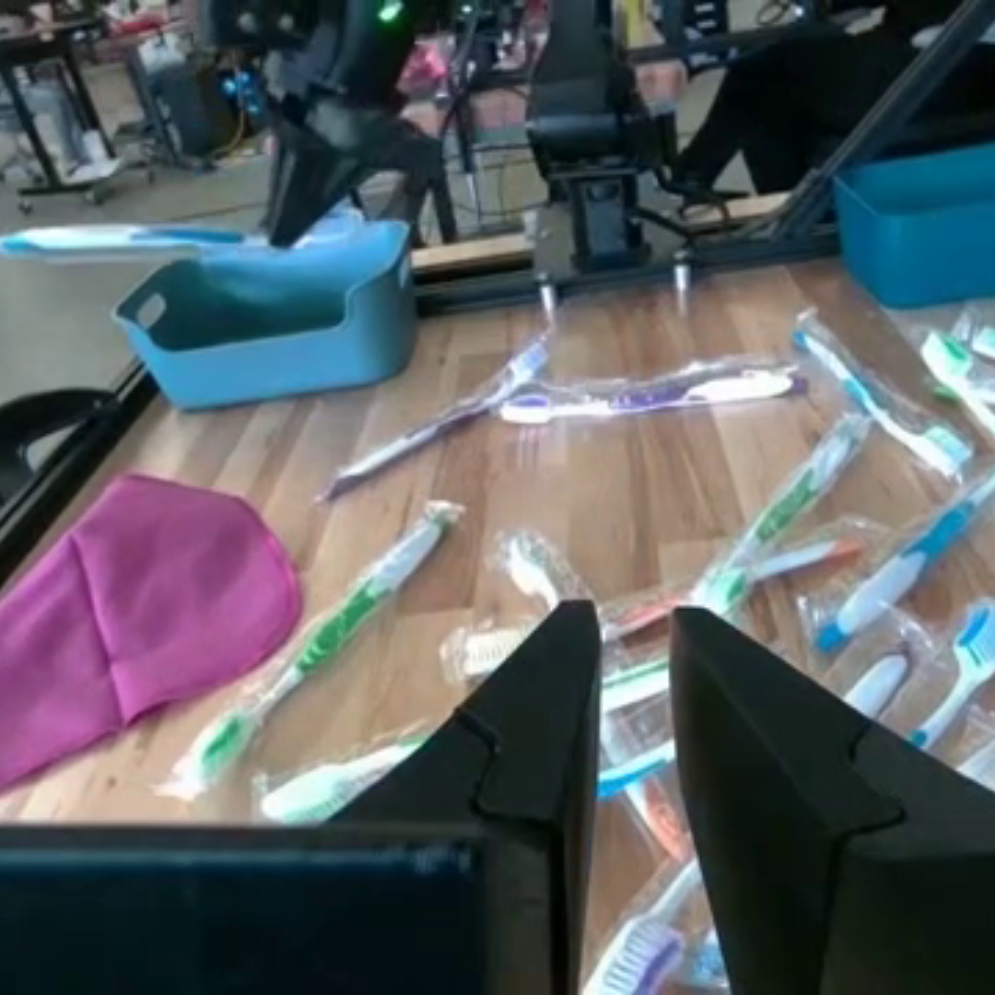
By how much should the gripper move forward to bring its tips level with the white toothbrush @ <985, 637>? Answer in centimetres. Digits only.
20.8

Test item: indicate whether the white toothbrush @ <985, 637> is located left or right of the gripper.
right

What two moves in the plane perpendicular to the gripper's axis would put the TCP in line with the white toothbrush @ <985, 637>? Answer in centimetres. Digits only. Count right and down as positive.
(15.4, 10.7)

